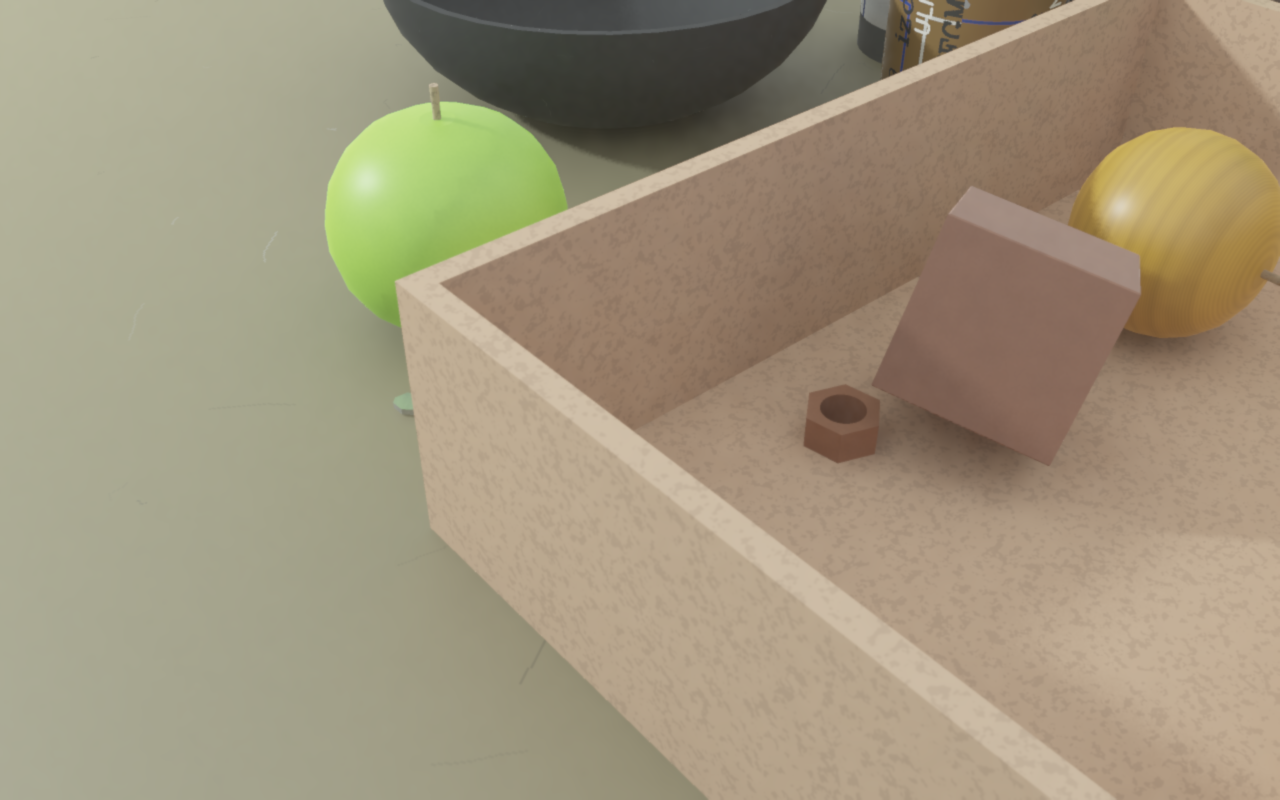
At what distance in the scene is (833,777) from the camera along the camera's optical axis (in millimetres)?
219

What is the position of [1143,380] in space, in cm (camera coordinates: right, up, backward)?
(14.6, 0.6, -36.8)

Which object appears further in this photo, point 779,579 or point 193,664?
point 193,664

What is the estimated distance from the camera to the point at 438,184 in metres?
0.346

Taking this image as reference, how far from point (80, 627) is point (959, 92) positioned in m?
0.279

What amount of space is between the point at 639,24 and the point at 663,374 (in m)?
0.273

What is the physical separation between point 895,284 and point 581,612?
181 millimetres

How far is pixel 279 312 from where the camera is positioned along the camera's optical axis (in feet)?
1.317

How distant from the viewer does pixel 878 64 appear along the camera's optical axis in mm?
548

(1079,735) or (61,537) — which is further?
(61,537)

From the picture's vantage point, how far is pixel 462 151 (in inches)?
13.82

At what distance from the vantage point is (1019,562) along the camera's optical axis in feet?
1.020

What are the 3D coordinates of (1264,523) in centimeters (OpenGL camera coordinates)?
(15.8, -3.1, -32.1)

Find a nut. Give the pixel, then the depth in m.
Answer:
[842,423], 0.353 m

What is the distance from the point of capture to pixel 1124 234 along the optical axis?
1.157ft

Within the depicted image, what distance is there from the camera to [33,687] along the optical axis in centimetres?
28.5

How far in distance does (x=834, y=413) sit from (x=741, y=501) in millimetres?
42

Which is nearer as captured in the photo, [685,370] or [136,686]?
[136,686]
